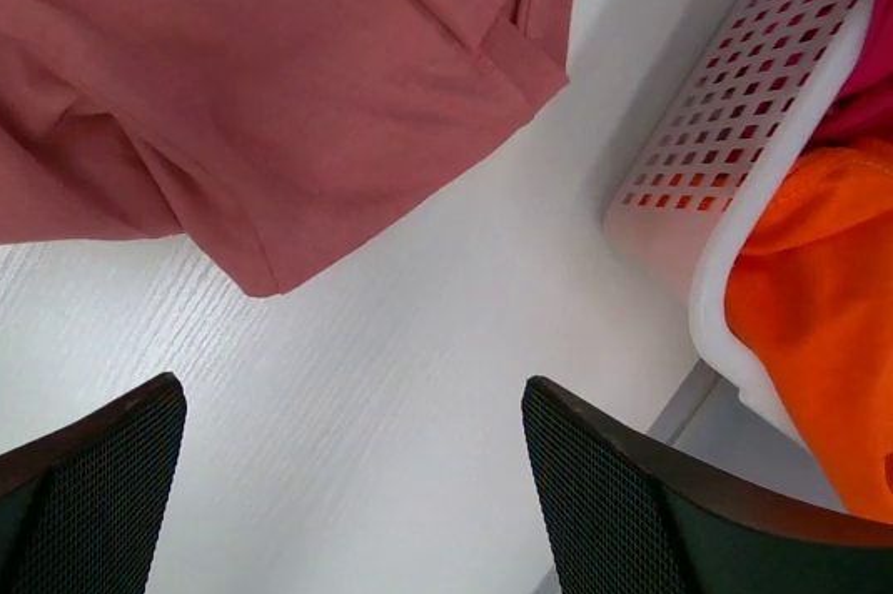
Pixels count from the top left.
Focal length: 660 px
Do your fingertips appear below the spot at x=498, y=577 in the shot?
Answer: No.
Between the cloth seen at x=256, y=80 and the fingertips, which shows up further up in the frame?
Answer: The cloth seen at x=256, y=80 is further up in the frame.
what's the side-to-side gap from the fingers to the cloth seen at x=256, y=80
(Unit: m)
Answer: Roughly 0.037 m to the left.
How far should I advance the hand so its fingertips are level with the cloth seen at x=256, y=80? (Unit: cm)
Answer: Something like 13.8 cm.
